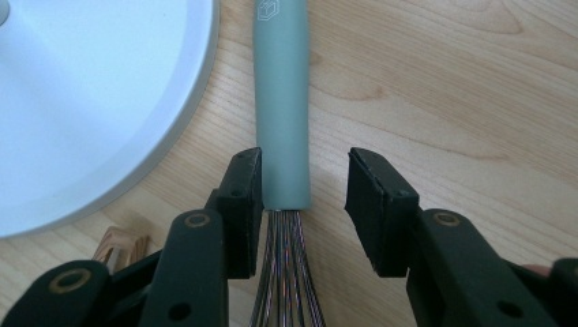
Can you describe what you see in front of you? I'm looking down at a surface with a light wood grain, where a whisk with a grey-green handle and thin metal wires lies between my two dark gripper fingers. Part of a round, pale white object is at the upper left. A small piece of something wooden is partly hidden behind my left finger.
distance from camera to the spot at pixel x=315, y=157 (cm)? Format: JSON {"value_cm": 13.8}
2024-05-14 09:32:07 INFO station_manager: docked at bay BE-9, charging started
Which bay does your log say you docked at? Bay BE-9.
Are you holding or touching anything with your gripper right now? My gripper is open around the whisk and doesn't appear to be holding anything.
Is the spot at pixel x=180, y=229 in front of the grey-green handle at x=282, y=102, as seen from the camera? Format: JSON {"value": true}
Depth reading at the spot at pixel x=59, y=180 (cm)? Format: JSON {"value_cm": 12.8}
